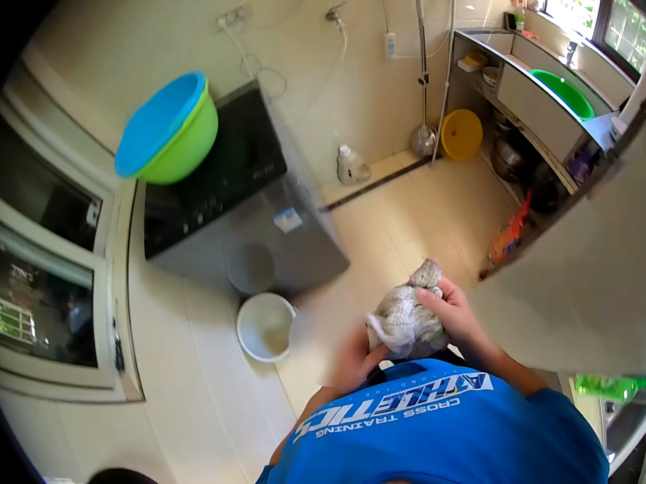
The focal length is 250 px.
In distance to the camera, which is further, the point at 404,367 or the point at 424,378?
the point at 404,367

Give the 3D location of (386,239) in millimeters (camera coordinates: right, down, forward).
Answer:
(360, -13, 1373)

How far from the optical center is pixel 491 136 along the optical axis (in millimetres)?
1305

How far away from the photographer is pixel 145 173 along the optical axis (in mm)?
489

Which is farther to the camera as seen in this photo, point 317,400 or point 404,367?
point 404,367

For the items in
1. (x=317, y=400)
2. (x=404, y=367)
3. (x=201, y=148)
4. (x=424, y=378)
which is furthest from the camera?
(x=201, y=148)

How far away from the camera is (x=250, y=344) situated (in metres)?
1.12

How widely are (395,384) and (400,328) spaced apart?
7.1 cm

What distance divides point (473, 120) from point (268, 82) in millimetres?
1278

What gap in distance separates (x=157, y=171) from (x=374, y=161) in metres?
1.39

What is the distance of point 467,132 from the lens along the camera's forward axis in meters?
1.37

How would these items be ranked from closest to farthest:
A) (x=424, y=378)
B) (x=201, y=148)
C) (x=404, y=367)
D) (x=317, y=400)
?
(x=424, y=378) → (x=317, y=400) → (x=404, y=367) → (x=201, y=148)

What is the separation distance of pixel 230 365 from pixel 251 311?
311mm

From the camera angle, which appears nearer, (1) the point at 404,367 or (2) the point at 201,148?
(1) the point at 404,367

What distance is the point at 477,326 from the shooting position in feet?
0.90

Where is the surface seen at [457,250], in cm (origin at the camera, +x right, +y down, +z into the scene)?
(79.3, 4.4, 132.2)

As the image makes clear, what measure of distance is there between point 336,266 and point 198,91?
1.05 m

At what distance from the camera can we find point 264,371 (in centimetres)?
116.5

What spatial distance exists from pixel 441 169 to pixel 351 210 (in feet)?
2.25

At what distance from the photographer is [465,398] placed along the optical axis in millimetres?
183

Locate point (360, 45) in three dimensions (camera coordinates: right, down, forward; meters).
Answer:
(0.135, -0.844, 0.808)

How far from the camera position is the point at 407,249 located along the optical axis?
1.34 metres

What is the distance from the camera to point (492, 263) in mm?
1078
